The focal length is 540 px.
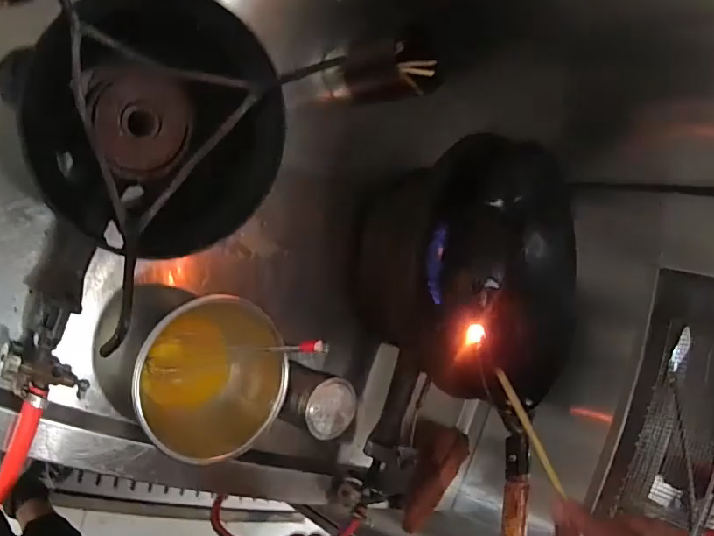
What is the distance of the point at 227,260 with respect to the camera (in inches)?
21.03

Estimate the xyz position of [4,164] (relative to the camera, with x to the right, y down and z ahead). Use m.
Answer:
(-0.293, -0.091, 0.377)

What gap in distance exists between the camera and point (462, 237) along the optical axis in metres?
0.565

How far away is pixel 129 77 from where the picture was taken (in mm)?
386

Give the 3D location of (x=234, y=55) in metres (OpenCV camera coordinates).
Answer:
(-0.097, -0.180, 0.420)

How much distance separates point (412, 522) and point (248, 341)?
43.1cm

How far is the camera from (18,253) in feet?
1.289

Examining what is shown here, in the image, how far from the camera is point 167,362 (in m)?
0.472

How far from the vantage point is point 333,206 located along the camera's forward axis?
23.57 inches

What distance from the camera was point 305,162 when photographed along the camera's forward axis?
23.08 inches

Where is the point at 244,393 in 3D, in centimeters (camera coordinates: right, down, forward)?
(-11.0, 12.5, 51.7)

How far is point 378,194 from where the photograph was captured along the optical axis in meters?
0.615

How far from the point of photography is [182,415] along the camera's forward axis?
1.568 ft
